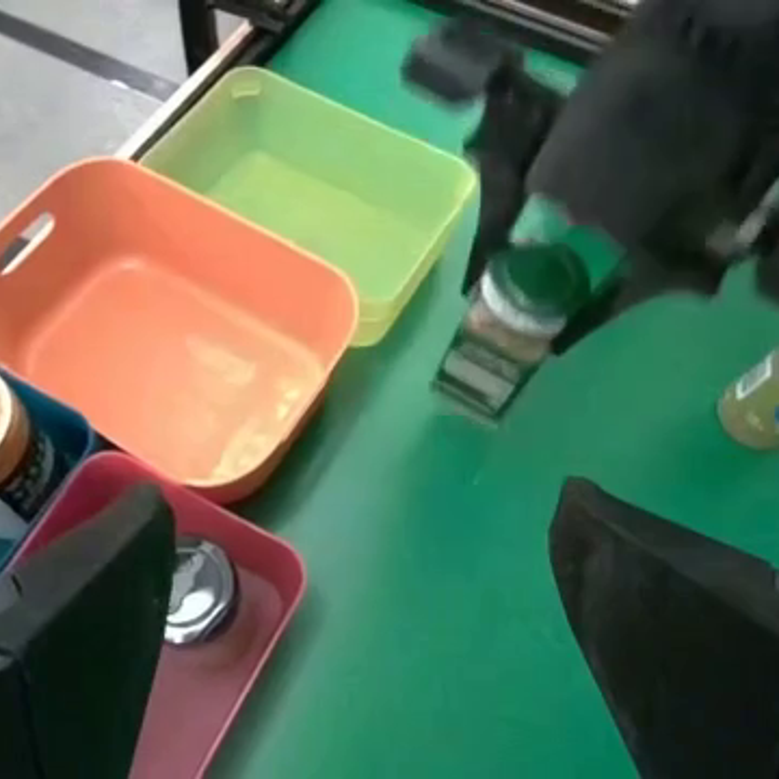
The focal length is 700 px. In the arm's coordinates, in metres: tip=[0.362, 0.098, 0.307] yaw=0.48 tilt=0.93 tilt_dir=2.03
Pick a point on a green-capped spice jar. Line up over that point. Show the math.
Green-capped spice jar: at (518, 314)
Going straight down, the gripper lands at: (307, 752)
Gap right in the picture ~ 0.087 m
Gap up in the picture ~ 0.148 m
Picture right, in the arm's axes = (cos(yaw), sin(yaw)) = (cos(0.48), sin(0.48)) = (0.887, 0.462)
Picture up, in the arm's axes = (-sin(yaw), cos(yaw)) = (-0.462, 0.887)
Move = gap right * picture right + gap up * picture up = 0.087 * (0.887, 0.462) + 0.148 * (-0.462, 0.887) = (0.009, 0.171) m
Target = tip + move = (0.362, 0.098) + (0.009, 0.171) = (0.371, 0.269) m
Distance to move = sqrt(0.009**2 + 0.171**2) = 0.171 m
Lined up to begin with (within 0.02 m)? 0.171 >= 0.02, so no
